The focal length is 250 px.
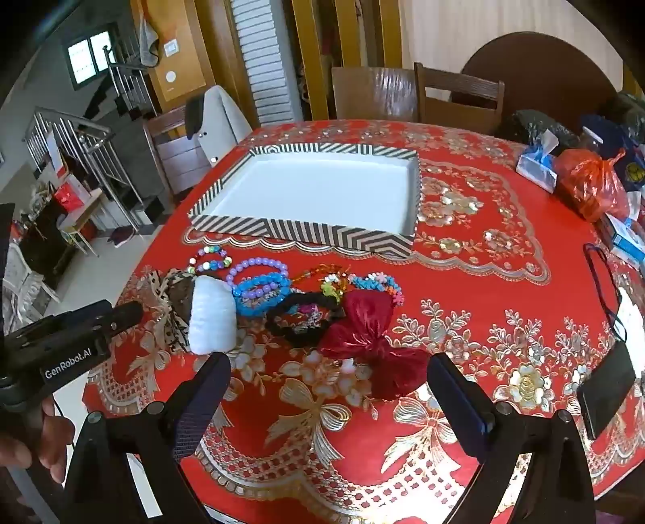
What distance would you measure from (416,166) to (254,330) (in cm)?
35.0

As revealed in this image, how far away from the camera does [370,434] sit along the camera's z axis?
18.0cm

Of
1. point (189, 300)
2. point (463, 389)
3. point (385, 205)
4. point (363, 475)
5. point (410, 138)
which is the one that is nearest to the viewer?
point (463, 389)

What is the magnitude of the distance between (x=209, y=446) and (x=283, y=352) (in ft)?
0.40

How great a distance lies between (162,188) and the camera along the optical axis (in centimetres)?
185.2

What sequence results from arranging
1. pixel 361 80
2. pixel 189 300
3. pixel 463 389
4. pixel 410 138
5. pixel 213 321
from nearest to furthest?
1. pixel 463 389
2. pixel 213 321
3. pixel 189 300
4. pixel 410 138
5. pixel 361 80

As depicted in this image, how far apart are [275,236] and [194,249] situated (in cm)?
13.7

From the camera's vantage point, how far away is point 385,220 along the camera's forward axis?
0.32m

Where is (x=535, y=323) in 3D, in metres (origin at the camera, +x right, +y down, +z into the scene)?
(0.243, 0.043, 0.208)

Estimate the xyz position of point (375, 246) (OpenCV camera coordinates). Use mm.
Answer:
(57, -45, 277)

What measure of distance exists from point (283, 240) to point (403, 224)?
0.524ft

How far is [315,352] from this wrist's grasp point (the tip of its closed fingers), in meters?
0.10

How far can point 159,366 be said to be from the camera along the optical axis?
0.23 meters

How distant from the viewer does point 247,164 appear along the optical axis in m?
0.44

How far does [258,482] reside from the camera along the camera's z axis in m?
0.16

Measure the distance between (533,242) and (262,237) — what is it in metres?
0.41

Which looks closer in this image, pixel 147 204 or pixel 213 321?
pixel 213 321

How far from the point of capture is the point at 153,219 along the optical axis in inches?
70.25

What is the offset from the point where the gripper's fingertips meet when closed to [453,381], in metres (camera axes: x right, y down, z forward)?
(0.050, 0.002, -0.045)

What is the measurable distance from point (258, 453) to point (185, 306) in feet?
0.59

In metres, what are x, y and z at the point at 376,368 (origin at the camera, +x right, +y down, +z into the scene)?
(0.047, 0.074, 0.213)

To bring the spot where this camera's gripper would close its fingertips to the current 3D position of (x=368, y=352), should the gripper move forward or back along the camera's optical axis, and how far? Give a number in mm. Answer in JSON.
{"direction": "forward", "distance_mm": 76}

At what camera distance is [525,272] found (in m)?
0.25

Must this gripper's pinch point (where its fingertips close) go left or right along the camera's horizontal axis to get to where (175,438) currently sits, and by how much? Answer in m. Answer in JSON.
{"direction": "left", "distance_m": 0.050}

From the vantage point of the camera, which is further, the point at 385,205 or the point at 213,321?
the point at 385,205

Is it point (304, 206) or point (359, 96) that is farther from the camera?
point (359, 96)

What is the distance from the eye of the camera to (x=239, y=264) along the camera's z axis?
11.90 inches
